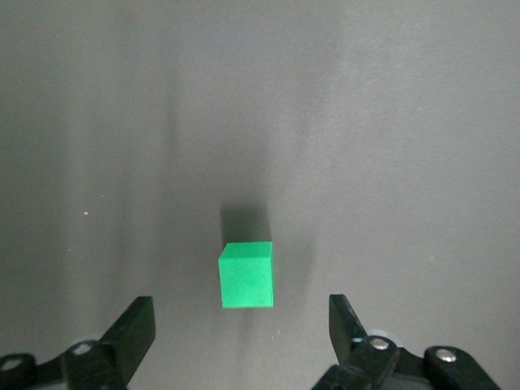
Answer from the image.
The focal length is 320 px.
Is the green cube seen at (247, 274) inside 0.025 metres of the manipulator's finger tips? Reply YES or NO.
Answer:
NO
